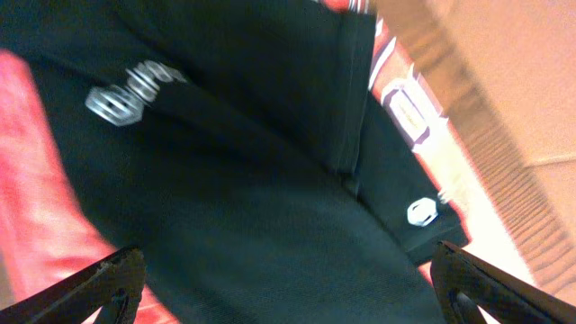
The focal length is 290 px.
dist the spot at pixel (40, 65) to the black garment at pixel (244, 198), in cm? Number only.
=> 13.4
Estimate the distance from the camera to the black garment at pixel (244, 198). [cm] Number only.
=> 16.8
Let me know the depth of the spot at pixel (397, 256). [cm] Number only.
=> 18.7
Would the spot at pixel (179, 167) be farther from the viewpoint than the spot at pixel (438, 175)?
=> no
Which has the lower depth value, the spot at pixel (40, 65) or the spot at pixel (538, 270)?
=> spot at pixel (40, 65)
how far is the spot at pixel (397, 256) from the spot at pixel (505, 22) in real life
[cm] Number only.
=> 20.5
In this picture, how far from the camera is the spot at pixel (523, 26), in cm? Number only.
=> 22.2
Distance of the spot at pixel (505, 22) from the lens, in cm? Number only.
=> 23.1
